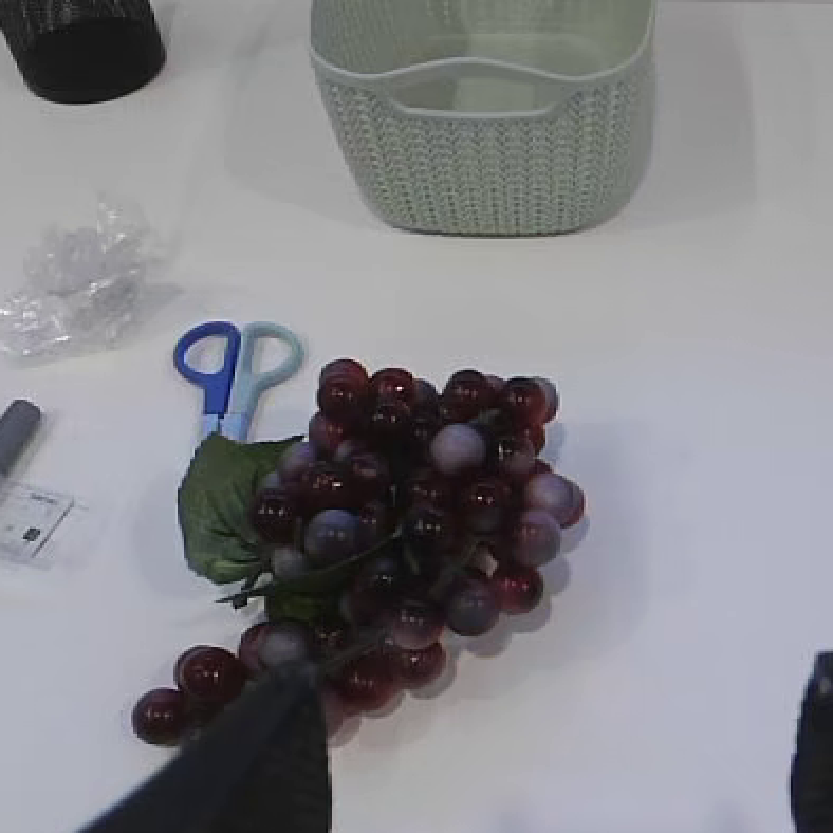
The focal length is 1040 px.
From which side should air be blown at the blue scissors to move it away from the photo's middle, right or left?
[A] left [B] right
[B]

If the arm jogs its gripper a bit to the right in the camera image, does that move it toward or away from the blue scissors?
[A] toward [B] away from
[B]

